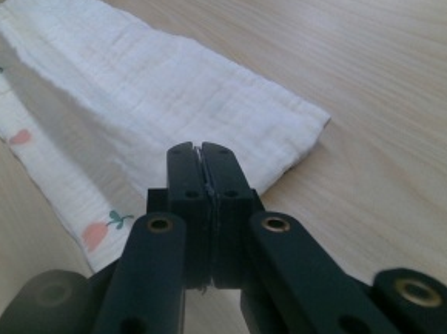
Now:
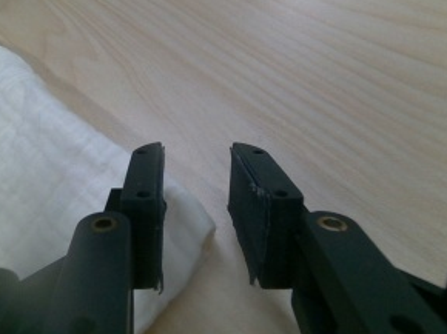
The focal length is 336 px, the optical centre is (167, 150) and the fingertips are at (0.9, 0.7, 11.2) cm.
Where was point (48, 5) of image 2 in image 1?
[151, 4]
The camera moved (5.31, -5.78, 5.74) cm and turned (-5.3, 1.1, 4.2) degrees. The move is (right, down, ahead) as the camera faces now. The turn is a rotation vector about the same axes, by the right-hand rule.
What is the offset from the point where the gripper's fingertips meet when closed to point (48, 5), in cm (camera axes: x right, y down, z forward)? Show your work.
In image 1: (151, 4)
Lens distortion: small
With the camera's turn undone = (151, 4) rotated by (5.3, -1.1, -4.2) degrees = (131, -33)
Shift in x = 131 - 48 = 83 px
Pixels from centre = 131 - 167 = -36 px
Depth = (focal length * move right - pixels from centre * move ahead) / shift = (336 * 5.31 - (-36) * 5.74) / 83 = (1784.16 - (-206.64)) / 83 = 1990.8 / 83 = 24.0 cm
Right of the camera: about -8.6 cm
Down from the camera: about -10.5 cm
Offset = (right, down, depth) - fingertips = (-8.6, -10.5, 24.0) - (0.9, 0.7, 11.2) = (-9.5, -11.2, 12.8) cm
Between the fingers? no
